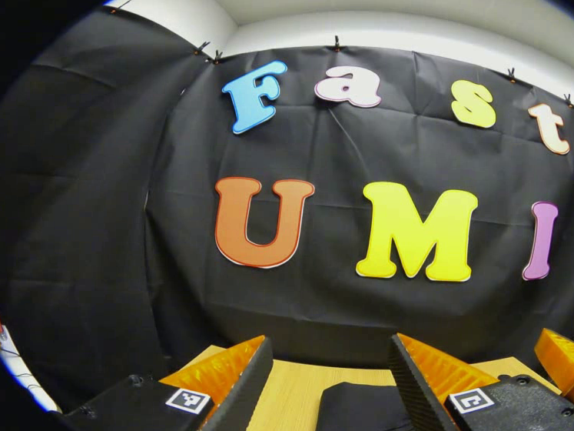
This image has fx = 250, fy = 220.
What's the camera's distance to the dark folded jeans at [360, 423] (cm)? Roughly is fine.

32 centimetres

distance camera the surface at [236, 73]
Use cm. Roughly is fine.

88 centimetres

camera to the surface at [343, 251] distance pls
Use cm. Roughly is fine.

64 centimetres

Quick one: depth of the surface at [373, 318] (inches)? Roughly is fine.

23 inches

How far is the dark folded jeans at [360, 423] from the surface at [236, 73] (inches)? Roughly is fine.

54 inches

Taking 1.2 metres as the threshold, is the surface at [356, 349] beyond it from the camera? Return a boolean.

false

